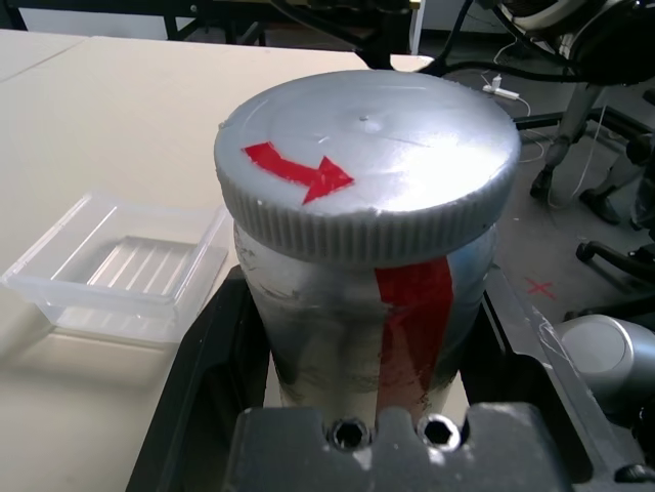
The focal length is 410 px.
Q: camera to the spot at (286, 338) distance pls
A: 3.5 inches
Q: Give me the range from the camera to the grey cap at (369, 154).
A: 2.9 inches
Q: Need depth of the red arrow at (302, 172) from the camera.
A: 2.8 inches
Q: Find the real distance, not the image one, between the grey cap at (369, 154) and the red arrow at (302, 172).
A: 0.5 inches
